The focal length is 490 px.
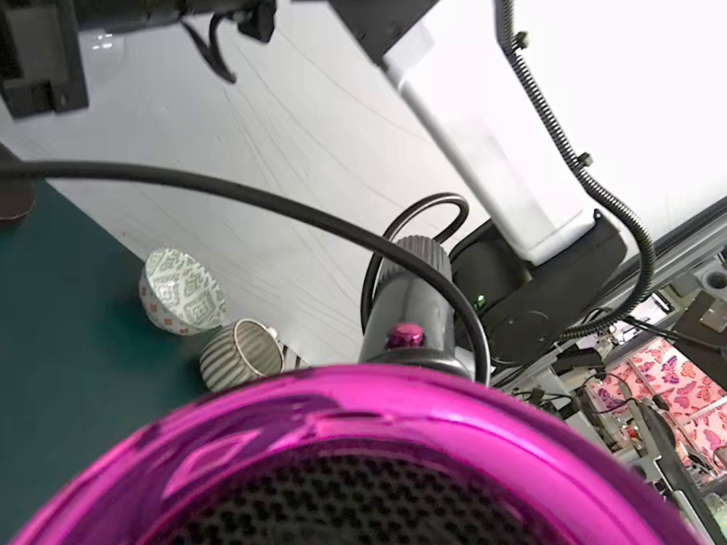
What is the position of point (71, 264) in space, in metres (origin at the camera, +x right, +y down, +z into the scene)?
(-0.339, -0.007, 0.560)

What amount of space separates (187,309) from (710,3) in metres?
0.719

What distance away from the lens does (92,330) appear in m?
0.526

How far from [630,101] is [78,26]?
65.8 centimetres

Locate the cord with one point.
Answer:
[147,173]

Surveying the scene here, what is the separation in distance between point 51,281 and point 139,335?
0.106m

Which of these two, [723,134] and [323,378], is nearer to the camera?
[323,378]

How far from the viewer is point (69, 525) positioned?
61 millimetres

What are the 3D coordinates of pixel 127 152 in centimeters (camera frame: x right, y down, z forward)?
(-31.6, -14.9, 65.7)

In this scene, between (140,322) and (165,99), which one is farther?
(165,99)

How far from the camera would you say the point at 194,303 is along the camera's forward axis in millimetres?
624

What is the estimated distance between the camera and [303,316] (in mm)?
786

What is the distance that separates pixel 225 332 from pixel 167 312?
0.237ft

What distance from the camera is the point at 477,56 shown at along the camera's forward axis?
0.263m

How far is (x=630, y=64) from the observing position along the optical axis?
63.2 centimetres

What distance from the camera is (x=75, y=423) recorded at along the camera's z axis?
0.448 metres

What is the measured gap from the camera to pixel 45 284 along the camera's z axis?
1.690 ft

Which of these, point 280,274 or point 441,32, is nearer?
point 441,32
